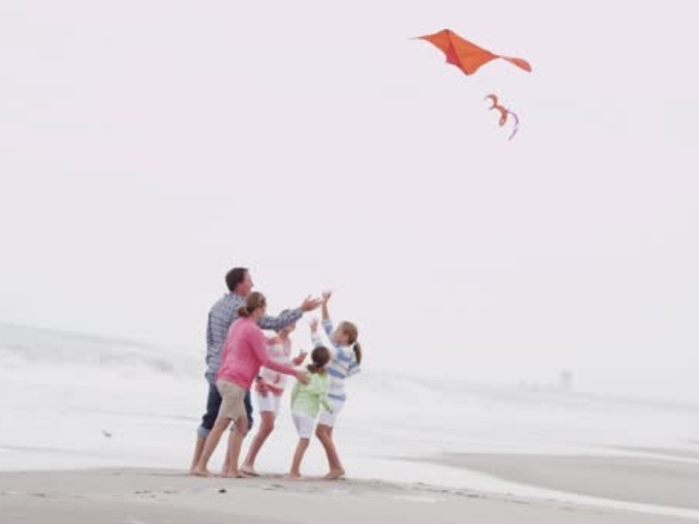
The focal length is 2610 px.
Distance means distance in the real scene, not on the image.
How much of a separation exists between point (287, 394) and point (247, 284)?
40925 mm

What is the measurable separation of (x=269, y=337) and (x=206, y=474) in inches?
91.5

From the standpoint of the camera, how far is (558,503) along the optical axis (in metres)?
18.5

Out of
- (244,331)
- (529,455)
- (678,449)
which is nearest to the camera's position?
(244,331)

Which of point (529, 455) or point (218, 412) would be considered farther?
point (529, 455)

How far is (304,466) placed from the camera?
2218cm

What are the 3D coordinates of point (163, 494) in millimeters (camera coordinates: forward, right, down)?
(14563, -1039, 1295)

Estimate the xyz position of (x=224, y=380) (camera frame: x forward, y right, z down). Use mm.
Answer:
(18007, -862, 820)

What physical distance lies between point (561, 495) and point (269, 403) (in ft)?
8.46

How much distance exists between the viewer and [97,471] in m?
18.0

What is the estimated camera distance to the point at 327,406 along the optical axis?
63.9 ft

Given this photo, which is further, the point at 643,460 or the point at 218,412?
the point at 643,460

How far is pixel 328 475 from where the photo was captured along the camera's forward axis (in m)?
19.1

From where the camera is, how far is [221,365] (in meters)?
18.3

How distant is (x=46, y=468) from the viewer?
18.5 meters

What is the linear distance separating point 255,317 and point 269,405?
1812 millimetres

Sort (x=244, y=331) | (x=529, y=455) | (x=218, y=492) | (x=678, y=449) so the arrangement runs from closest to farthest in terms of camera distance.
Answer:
1. (x=218, y=492)
2. (x=244, y=331)
3. (x=529, y=455)
4. (x=678, y=449)

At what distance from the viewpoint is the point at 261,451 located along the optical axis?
24288mm

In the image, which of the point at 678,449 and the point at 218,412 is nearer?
the point at 218,412

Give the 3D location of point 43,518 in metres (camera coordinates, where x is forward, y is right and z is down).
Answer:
(11.72, -1.37, 1.15)

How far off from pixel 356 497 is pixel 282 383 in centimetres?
423

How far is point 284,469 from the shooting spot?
2136 cm

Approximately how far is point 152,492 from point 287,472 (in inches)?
240
